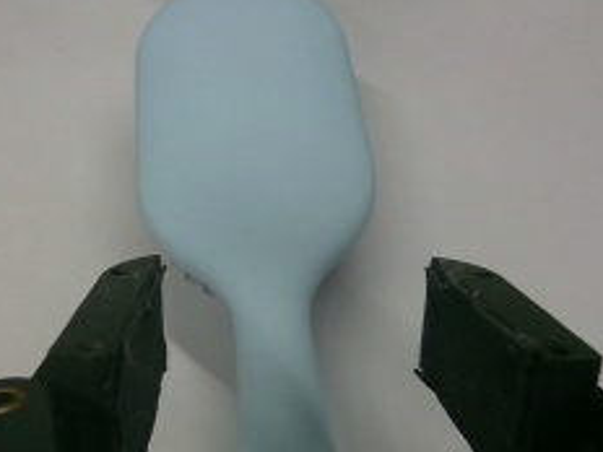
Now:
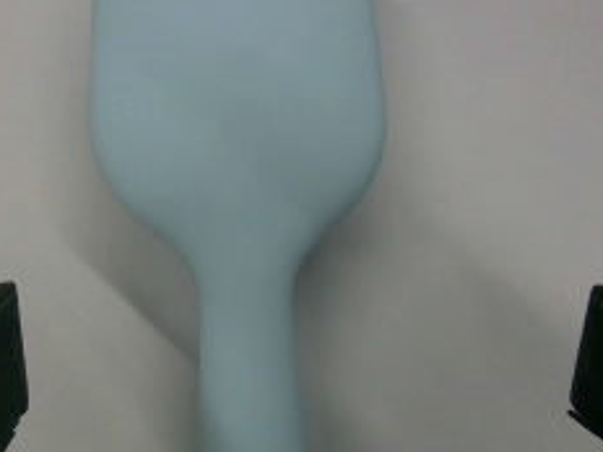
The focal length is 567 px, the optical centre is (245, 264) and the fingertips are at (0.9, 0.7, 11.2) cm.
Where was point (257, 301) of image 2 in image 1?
[281, 317]
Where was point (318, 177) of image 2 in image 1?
[323, 216]
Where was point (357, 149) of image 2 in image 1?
[353, 197]
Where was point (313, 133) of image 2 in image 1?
[315, 183]
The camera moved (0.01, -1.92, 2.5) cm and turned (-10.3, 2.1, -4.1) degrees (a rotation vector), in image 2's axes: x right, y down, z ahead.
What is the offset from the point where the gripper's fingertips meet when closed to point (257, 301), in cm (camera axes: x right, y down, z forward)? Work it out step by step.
Match in image 1: (281, 317)
Lens distortion: small
Without the rotation = (281, 317) rotated by (10.3, -2.1, 4.1) degrees = (260, 217)
Parallax in y = 217 − 301 = -84 px
Pixels from centre = 217 − 264 = -47 px
Depth = (focal length × move down − pixels from centre × move ahead) / parallax = (567 × (-1.92) − (-47) × 2.5) / (-84) = (-1088.64 − (-117.5)) / (-84) = -971.14 / (-84) = 11.6 cm
Right of the camera = (x − centre x) × depth / focal length = (257 − 245) × 11.6 / 567 = 0.2 cm
Down from the camera = (y − centre y) × depth / focal length = (301 − 264) × 11.6 / 567 = 0.8 cm
From the fingertips = (right, down, depth) − fingertips = (0.2, 0.8, 11.6) − (0.9, 0.7, 11.2) = (-0.7, 0.1, 0.4) cm
Is that point where the fingertips would close? yes
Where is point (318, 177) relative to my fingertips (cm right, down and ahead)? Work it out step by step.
Match in image 1: (323, 216)
Lens distortion: small
Without the rotation = (323, 216) rotated by (10.3, -2.1, 4.1) degrees = (311, 116)
Parallax in y = 116 − 177 = -61 px
Pixels from centre = 116 − 264 = -148 px
Depth = (focal length × move down − pixels from centre × move ahead) / parallax = (567 × (-1.92) − (-148) × 2.5) / (-61) = (-1088.64 − (-370)) / (-61) = -718.64 / (-61) = 11.8 cm
Right of the camera = (x − centre x) × depth / focal length = (318 − 245) × 11.8 / 567 = 1.5 cm
Down from the camera = (y − centre y) × depth / focal length = (177 − 264) × 11.8 / 567 = -1.8 cm
From the fingertips = (right, down, depth) − fingertips = (1.5, -1.8, 11.8) − (0.9, 0.7, 11.2) = (0.6, -2.5, 0.6) cm
Is that point where the fingertips would close? no
